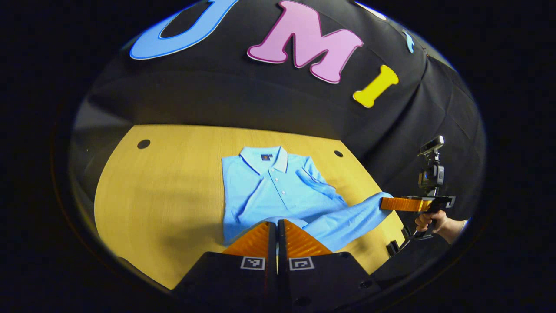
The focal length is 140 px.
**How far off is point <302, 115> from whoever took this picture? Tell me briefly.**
Point <302, 115> is at a depth of 55.2 cm.

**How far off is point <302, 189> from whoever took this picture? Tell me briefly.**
Point <302, 189> is at a depth of 40.9 cm.

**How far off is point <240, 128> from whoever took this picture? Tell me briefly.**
Point <240, 128> is at a depth of 56.4 cm.

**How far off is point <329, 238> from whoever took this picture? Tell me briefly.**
Point <329, 238> is at a depth of 16.3 cm.

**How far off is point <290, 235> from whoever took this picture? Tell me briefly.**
Point <290, 235> is at a depth of 10.3 cm.

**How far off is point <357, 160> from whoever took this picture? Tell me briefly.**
Point <357, 160> is at a depth of 71.5 cm.

